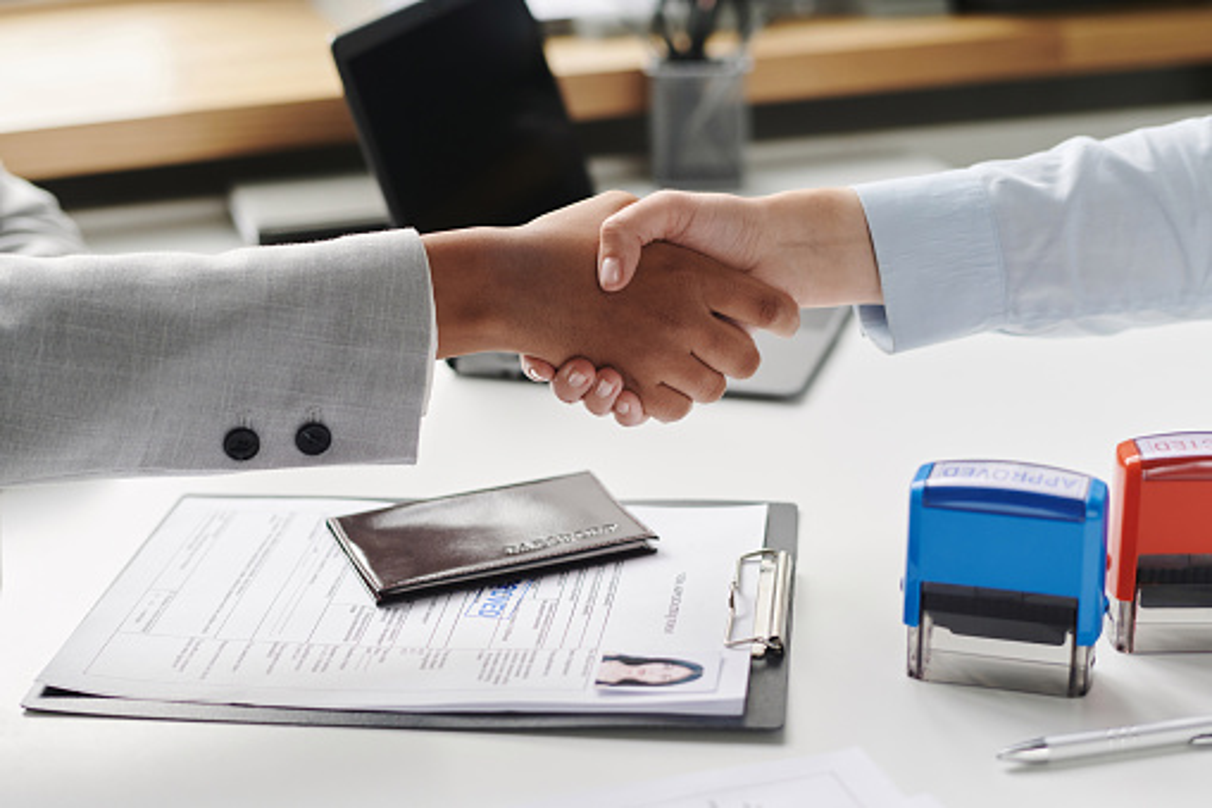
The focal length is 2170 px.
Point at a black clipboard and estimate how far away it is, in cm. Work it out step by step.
Pixel: (758, 694)
Opposite edges: (29, 709), (786, 651)
Size in the image = sqrt((786 - 29)^2 + (709 - 651)^2) = 759 px
True size: about 31.5 cm
Distance = focal length * true size / size in the image = 2170 * 31.5 / 759 = 90.1 cm
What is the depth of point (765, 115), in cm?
190.1
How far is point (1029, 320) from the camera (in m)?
1.108
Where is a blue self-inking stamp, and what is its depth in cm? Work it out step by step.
Pixel: (1006, 575)
Opposite edges: (996, 461), (1013, 690)
Size in the image = sqrt((1013 - 996)^2 + (690 - 461)^2) = 230 px
True size: about 9.2 cm
Distance = focal length * true size / size in the image = 2170 * 9.2 / 230 = 86.8 cm
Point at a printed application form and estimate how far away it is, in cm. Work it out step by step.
Pixel: (417, 649)
Opposite edges: (89, 620), (725, 620)
Size in the image = 725 - 89 = 636 px
True size: about 27.6 cm
Distance = focal length * true size / size in the image = 2170 * 27.6 / 636 = 94.2 cm
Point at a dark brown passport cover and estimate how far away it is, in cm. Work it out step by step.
Pixel: (486, 535)
Opposite edges: (346, 554), (641, 523)
Size in the image = sqrt((641 - 346)^2 + (554 - 523)^2) = 297 px
True size: about 13.7 cm
Distance = focal length * true size / size in the image = 2170 * 13.7 / 297 = 100.1 cm
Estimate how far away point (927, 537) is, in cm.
87.8
